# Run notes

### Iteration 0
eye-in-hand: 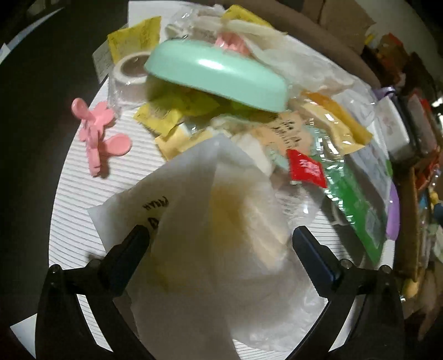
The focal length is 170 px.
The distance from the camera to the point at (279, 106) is 133 millimeters.
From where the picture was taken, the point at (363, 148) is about 216 millimeters away.
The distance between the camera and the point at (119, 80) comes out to 141 millimeters.
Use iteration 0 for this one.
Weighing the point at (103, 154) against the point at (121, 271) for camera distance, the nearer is the point at (121, 271).
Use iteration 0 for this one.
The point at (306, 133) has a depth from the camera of 144 millimeters.

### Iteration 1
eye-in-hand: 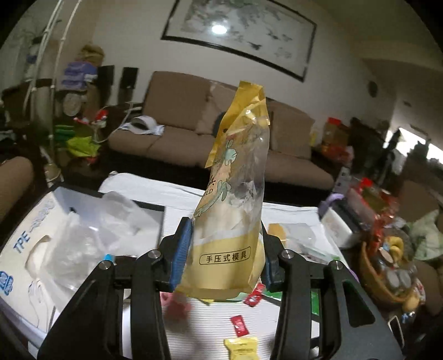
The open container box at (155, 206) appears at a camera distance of 321 millimeters.
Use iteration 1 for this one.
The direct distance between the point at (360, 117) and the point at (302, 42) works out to 1591 millimeters.

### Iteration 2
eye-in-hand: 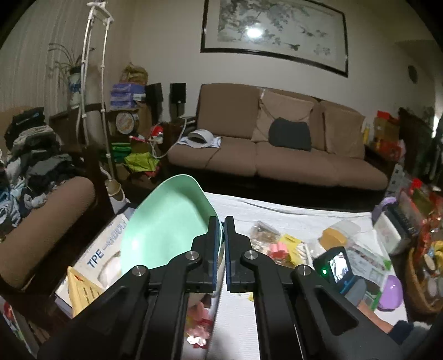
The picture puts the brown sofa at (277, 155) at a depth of 1180 millimeters.
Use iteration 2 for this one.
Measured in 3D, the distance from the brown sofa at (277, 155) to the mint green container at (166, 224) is 1131 millimeters.

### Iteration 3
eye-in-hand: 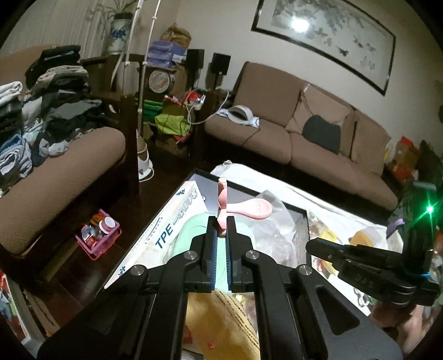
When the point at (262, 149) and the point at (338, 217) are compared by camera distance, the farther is the point at (262, 149).
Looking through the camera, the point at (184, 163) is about 1346 millimeters away.
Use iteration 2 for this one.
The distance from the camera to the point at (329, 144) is 1398 millimeters.
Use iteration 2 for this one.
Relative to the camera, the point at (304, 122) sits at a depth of 1365 millimeters.
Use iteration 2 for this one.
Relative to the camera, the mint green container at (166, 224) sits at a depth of 174 millimeters.
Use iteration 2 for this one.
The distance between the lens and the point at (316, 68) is 1378 millimeters.
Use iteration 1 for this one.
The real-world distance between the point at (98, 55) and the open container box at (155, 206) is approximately 1934 millimeters.
